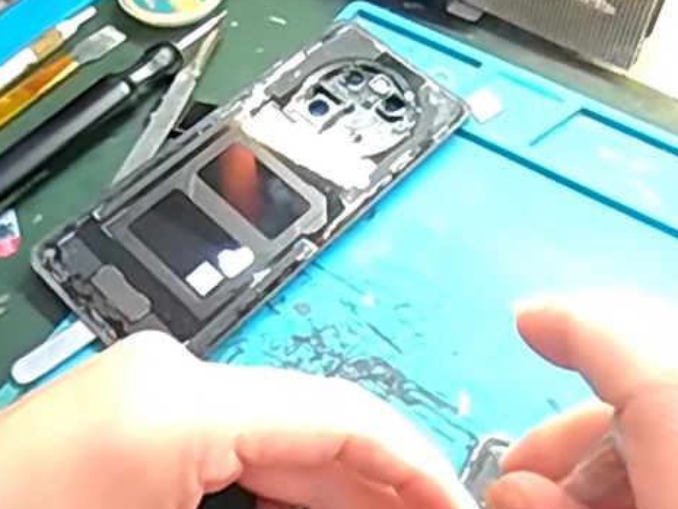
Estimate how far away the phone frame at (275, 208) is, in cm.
32.4
